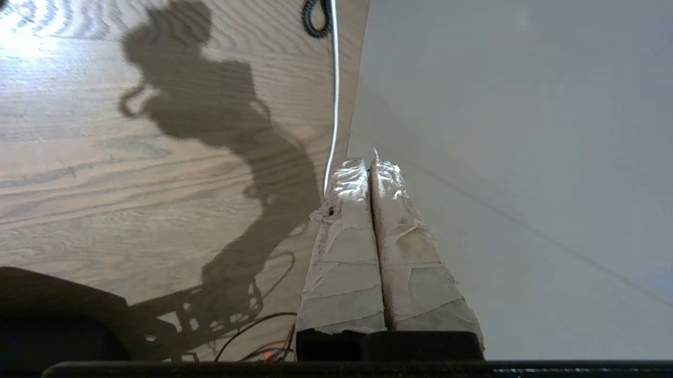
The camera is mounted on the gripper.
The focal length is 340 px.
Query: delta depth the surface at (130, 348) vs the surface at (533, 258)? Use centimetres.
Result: 22 centimeters.
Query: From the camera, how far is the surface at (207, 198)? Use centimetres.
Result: 63 centimeters.
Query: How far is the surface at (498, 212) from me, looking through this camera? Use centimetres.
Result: 48 centimeters.
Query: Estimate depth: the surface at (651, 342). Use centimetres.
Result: 37 centimeters.
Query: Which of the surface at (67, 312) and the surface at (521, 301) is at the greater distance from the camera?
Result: The surface at (67, 312).
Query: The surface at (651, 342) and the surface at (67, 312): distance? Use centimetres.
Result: 83 centimeters.
